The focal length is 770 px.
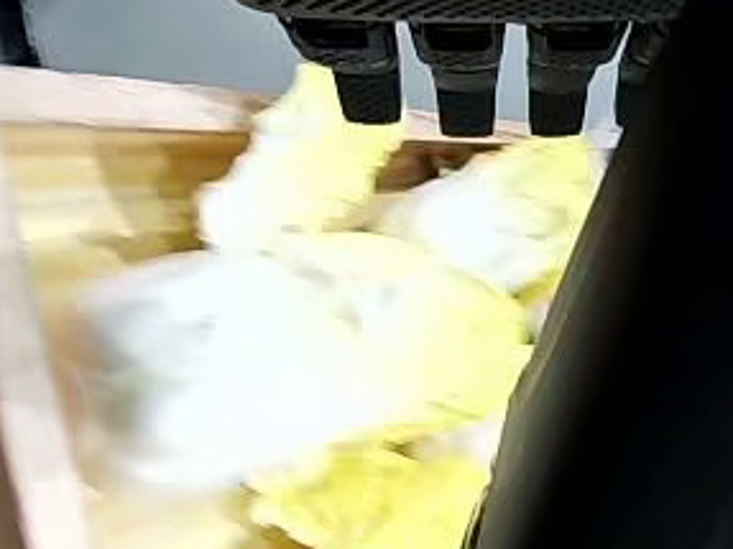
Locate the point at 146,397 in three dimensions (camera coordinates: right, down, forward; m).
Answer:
(-0.059, 0.033, 0.233)

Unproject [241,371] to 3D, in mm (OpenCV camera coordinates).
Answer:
(-37, 29, 251)

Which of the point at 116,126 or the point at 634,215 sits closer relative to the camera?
the point at 634,215

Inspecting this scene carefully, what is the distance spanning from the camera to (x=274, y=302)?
0.268m

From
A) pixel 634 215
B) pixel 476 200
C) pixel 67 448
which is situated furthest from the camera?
pixel 476 200

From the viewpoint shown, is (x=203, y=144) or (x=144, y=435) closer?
(x=144, y=435)

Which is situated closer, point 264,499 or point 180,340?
point 180,340

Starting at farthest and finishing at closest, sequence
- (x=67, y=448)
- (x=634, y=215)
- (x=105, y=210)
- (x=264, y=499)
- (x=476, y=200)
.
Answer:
(x=476, y=200) > (x=264, y=499) > (x=105, y=210) > (x=67, y=448) > (x=634, y=215)

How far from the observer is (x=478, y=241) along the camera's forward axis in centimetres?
39.8

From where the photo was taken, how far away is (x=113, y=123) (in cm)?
24.9

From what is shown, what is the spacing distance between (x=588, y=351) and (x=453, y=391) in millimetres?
266

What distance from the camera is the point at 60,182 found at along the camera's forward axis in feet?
0.795

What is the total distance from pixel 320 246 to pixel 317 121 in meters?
0.047

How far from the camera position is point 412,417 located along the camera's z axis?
30.9 centimetres

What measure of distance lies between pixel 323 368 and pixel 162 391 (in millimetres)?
55

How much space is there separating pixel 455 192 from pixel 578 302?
1.133ft

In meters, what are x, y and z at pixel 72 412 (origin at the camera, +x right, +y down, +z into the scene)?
(-0.076, 0.036, 0.229)

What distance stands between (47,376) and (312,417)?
0.268 feet

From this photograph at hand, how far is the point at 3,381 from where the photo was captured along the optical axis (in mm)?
213

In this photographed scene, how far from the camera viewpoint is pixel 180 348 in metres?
0.243

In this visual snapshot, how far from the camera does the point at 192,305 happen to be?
0.251 m

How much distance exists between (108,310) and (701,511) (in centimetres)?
20.5

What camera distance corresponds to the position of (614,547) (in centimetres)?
6.2
